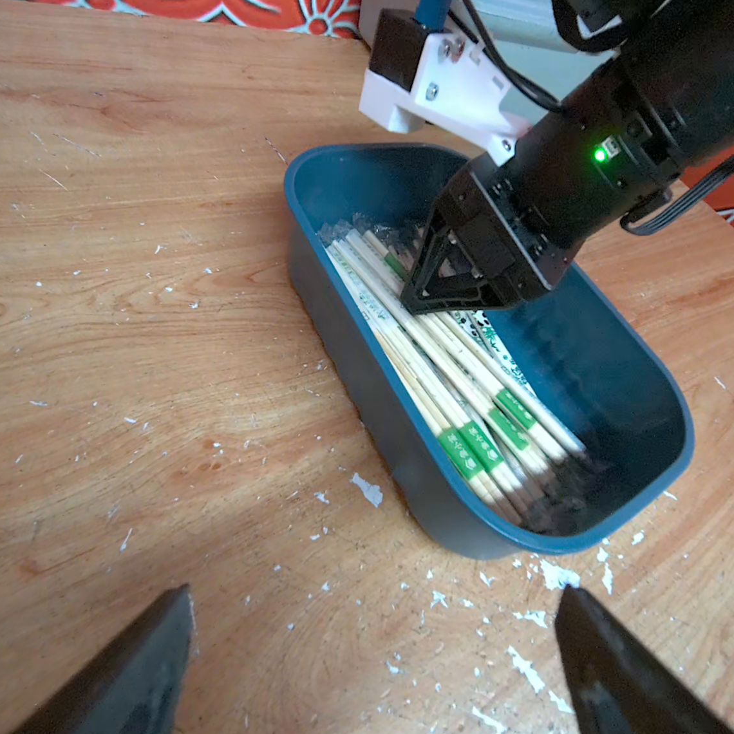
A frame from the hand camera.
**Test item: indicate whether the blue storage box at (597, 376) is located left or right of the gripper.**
right

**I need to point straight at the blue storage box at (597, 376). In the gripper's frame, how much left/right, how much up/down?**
right 145 mm, down 42 mm

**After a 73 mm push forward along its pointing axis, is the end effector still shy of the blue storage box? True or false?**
true

